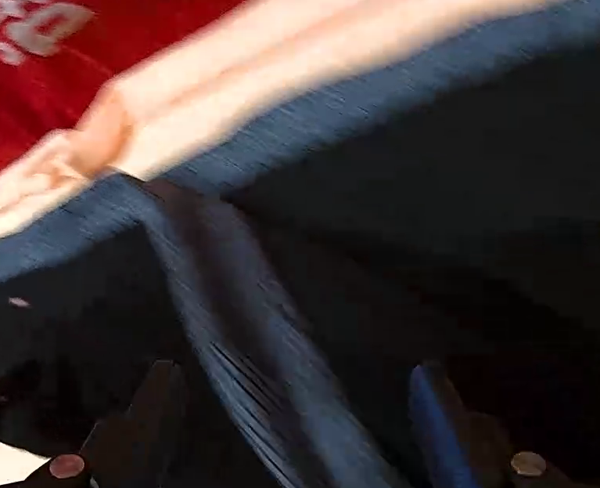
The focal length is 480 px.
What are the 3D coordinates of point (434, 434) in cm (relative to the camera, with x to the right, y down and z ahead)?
(2.9, 4.1, 9.5)

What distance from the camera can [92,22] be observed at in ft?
0.91

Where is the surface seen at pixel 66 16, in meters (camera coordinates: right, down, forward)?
(-0.155, -0.151, 0.267)

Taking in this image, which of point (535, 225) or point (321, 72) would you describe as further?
point (321, 72)

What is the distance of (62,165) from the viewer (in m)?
0.39

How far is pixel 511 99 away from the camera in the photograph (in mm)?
162

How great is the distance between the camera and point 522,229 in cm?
15.5

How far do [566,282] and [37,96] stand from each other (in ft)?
1.31

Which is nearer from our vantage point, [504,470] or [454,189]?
[504,470]

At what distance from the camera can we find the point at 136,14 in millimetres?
277

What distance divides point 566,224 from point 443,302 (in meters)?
0.05

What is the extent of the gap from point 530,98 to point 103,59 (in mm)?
288

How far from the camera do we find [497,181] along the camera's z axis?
0.16 meters

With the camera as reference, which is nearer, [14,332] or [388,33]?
[388,33]

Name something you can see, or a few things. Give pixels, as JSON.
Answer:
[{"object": "turned-over ribbed waistband strip", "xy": [277, 381]}]

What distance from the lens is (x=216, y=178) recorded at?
0.24 metres

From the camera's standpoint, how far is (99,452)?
81mm

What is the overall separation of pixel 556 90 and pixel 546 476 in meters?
0.14
